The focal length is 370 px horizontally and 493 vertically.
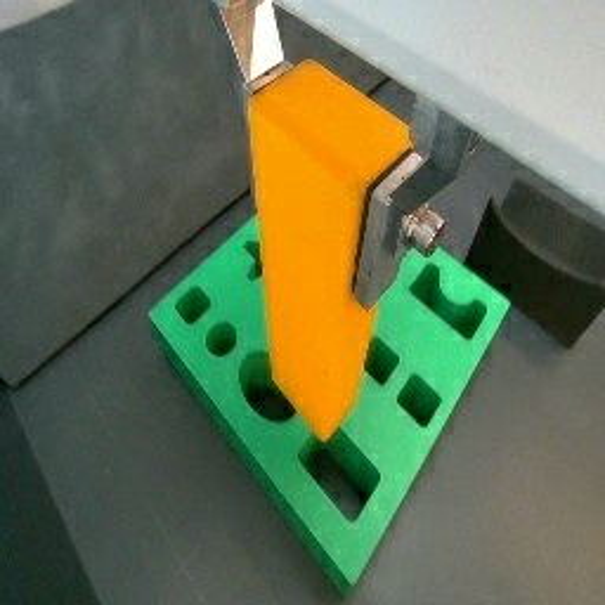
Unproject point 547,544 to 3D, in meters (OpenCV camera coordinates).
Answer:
(0.193, 0.138, 0.281)

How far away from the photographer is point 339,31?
8.0 cm

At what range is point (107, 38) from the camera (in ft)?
1.232

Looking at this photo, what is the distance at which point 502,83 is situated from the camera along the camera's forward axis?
0.063m

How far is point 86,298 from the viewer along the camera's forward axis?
37.0cm

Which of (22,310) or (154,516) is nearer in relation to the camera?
(154,516)

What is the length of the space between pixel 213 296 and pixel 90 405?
137 mm

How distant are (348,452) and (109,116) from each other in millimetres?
341

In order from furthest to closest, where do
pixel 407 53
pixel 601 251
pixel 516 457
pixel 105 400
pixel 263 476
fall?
pixel 601 251, pixel 105 400, pixel 516 457, pixel 263 476, pixel 407 53

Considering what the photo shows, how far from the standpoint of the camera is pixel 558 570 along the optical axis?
274mm

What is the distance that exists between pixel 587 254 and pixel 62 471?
538mm

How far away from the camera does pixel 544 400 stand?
337mm

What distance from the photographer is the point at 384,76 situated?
1.971ft

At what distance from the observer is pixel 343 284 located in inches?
5.40

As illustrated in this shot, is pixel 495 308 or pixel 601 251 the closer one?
pixel 495 308

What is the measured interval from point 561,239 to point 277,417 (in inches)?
13.65

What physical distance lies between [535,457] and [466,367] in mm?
90

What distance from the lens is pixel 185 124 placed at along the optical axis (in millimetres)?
422

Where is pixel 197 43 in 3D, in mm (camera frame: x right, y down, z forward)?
(-113, -227, 425)

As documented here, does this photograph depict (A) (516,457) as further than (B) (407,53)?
Yes

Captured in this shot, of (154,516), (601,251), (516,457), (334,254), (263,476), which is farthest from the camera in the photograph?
(601,251)

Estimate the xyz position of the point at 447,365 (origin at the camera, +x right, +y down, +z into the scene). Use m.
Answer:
(0.124, 0.037, 0.299)

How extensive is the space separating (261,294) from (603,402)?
32.2cm
